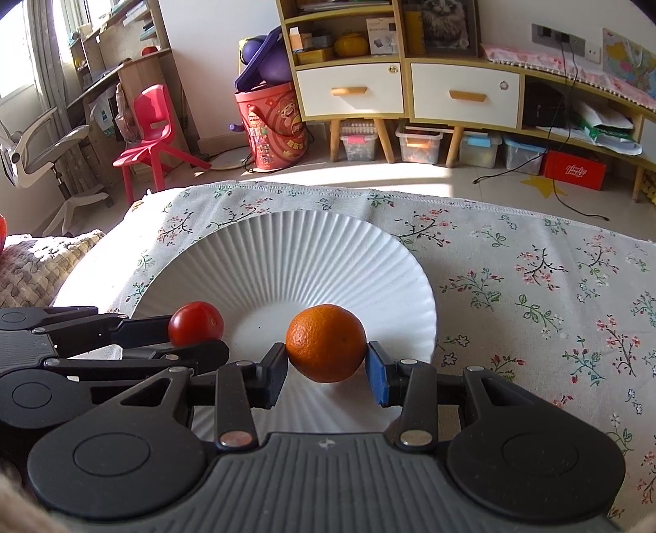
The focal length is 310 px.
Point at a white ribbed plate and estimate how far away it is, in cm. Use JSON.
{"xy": [263, 269], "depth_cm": 24.4}
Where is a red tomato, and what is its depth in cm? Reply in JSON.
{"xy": [197, 322], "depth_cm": 16.8}
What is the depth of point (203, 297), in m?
0.23
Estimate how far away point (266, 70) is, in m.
0.94
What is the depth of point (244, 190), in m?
0.36
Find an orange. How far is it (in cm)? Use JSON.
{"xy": [326, 339], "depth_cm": 13.0}
